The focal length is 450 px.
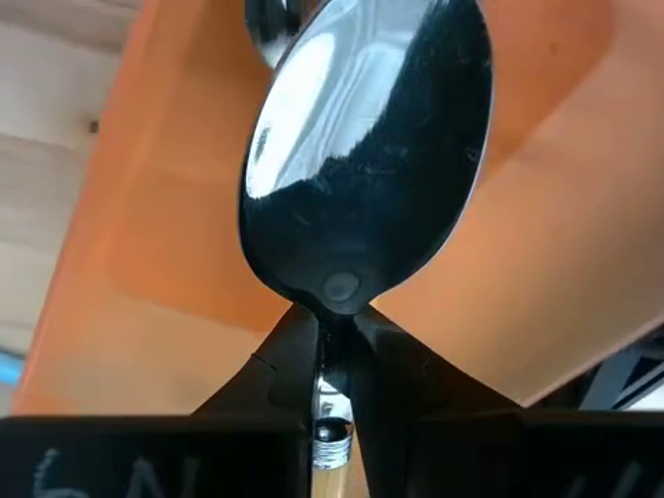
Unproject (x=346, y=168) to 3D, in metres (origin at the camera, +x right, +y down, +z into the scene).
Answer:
(0.003, -0.016, 0.088)

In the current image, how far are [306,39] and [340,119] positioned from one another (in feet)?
0.050

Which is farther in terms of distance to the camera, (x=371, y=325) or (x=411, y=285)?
(x=411, y=285)

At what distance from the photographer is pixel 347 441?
0.327 feet

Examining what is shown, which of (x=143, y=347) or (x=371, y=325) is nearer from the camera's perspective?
(x=371, y=325)

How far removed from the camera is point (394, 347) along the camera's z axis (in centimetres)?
8.1

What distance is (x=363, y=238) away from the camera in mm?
93

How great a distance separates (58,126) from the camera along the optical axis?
0.123m

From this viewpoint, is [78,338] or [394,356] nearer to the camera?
[394,356]

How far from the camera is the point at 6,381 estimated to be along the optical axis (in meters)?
0.189

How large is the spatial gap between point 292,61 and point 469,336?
17.0cm

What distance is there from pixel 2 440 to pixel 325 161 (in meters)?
0.067

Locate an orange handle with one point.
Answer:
[331,468]

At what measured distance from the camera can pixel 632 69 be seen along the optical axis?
0.453 feet

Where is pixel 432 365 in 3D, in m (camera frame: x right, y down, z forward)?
(0.016, 0.019, 0.074)

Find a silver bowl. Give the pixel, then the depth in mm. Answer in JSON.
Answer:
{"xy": [368, 152], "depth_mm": 88}

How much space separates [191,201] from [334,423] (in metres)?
0.087

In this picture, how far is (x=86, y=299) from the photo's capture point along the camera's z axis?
6.76 inches

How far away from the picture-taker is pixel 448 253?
180mm

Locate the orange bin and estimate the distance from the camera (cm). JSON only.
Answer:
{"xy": [174, 208], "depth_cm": 14.8}
